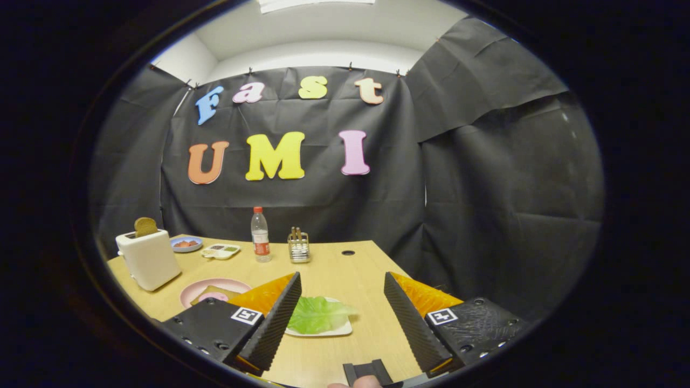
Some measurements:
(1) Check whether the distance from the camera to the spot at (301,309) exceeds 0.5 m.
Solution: no
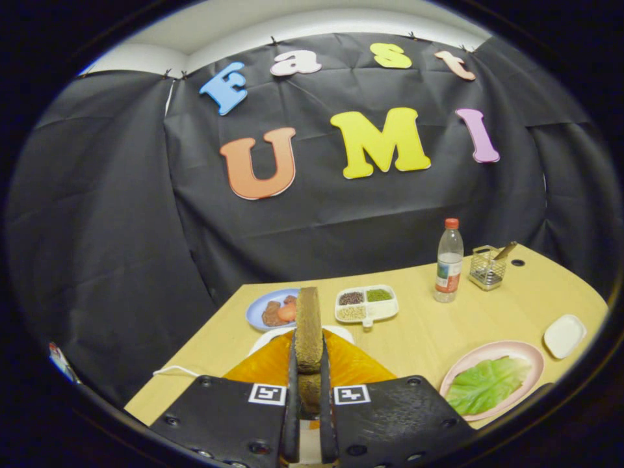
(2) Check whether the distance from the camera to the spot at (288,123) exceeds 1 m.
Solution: no
